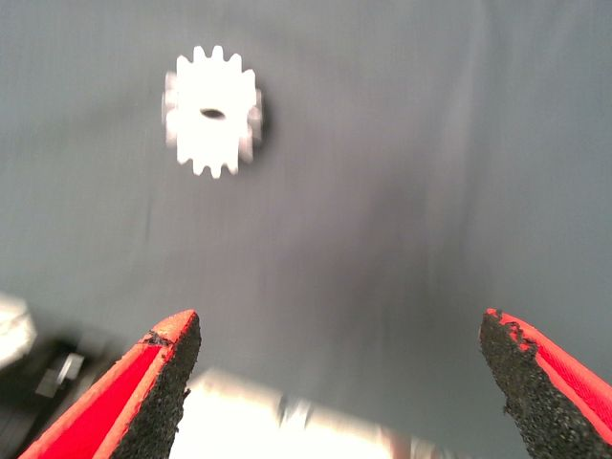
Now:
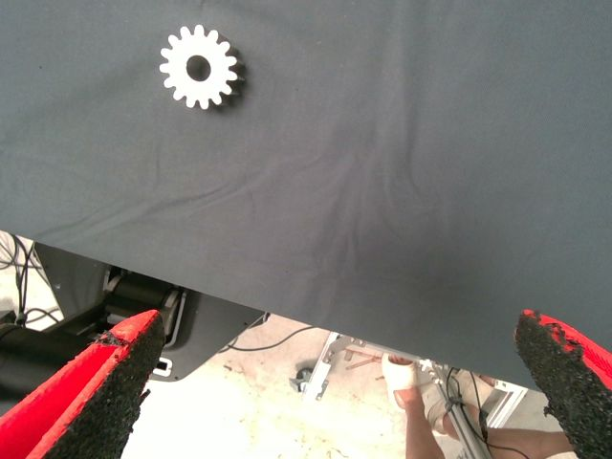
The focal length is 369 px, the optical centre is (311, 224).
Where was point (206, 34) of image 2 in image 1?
[225, 60]
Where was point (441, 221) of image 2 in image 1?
[487, 303]
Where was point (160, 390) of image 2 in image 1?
hidden
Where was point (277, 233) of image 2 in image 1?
[291, 306]
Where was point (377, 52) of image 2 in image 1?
[434, 101]
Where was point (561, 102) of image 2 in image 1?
out of view
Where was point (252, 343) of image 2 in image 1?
hidden
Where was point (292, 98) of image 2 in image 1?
[324, 148]
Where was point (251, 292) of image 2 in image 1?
[252, 372]
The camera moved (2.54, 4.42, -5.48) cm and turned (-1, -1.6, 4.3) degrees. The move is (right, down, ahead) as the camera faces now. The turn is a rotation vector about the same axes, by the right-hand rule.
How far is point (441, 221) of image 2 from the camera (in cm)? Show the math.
In image 1: (487, 303)
Lens distortion: small
Without the rotation = (487, 303) rotated by (1, 1.6, -4.3) degrees = (504, 283)
Parallax in x = 504 - 441 = 63 px
Pixels from centre = 504 - 311 = 193 px
Depth = (focal length * move right - pixels from centre * move ahead) / parallax = (369 * 2.54 - 193 * (-5.48)) / 63 = (937.26 - (-1057.64)) / 63 = 1994.9 / 63 = 31.7 cm
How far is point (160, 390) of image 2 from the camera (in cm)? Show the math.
In image 1: hidden, so can't triangulate
Depth ≈ 146.5 cm
